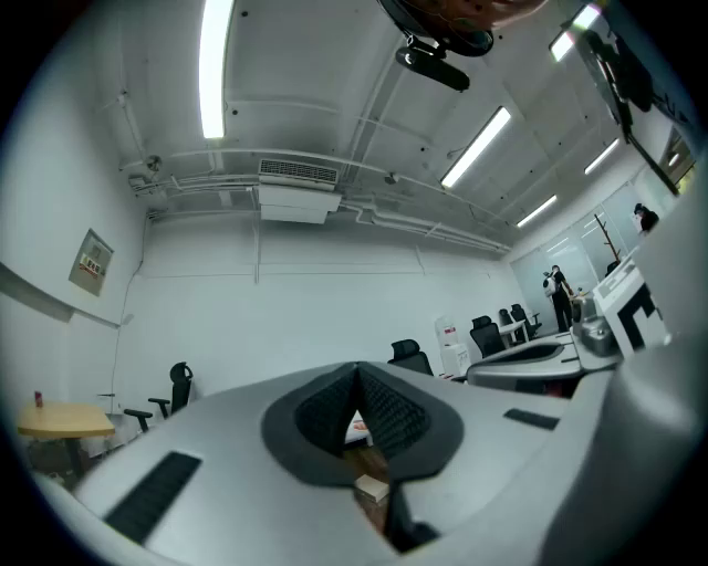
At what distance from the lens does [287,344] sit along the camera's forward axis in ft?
5.248

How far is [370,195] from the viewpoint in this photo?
84.23 inches

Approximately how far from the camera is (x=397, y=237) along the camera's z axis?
289.0cm

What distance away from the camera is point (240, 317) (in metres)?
1.524

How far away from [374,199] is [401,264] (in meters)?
1.089

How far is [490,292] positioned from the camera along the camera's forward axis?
3.424 meters

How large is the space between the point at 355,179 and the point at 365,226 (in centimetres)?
79.2

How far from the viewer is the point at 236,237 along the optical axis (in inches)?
72.30

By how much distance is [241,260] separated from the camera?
1759mm

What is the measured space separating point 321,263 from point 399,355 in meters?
1.427

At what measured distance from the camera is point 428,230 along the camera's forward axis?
102.53 inches

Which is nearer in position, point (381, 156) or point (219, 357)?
point (219, 357)

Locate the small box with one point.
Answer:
[372, 489]

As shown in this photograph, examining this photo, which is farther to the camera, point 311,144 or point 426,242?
point 426,242

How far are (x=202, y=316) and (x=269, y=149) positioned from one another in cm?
180.3

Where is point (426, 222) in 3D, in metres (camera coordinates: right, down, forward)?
(1.101, -0.920, 2.408)

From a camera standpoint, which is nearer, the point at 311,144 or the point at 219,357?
the point at 219,357

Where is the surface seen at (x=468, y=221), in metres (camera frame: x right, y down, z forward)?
(2.727, -1.457, 3.469)
